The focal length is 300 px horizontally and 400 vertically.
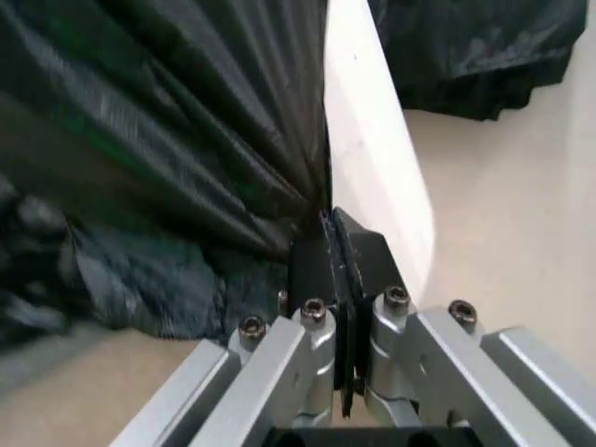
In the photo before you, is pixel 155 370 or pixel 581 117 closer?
pixel 581 117

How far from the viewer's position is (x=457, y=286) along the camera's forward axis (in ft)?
1.493

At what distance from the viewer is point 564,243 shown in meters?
0.376

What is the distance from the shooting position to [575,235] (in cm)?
37.0

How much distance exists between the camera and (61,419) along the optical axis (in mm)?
505

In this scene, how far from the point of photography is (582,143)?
0.355 metres

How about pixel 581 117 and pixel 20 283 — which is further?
pixel 20 283

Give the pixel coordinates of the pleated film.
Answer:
[186,121]

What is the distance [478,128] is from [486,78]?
0.243 ft

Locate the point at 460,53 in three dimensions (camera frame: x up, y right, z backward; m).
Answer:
(0.149, 0.193, -0.351)

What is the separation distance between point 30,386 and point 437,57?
2.579ft

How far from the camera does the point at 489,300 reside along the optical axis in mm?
433

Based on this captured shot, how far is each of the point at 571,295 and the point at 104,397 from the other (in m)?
0.735

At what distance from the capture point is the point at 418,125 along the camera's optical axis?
0.453m

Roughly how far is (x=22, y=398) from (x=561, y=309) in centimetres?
85.5

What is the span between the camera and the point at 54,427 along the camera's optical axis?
493 millimetres

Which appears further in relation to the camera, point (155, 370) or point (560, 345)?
point (155, 370)

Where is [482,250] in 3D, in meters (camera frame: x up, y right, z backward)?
(-0.027, 0.268, -0.429)
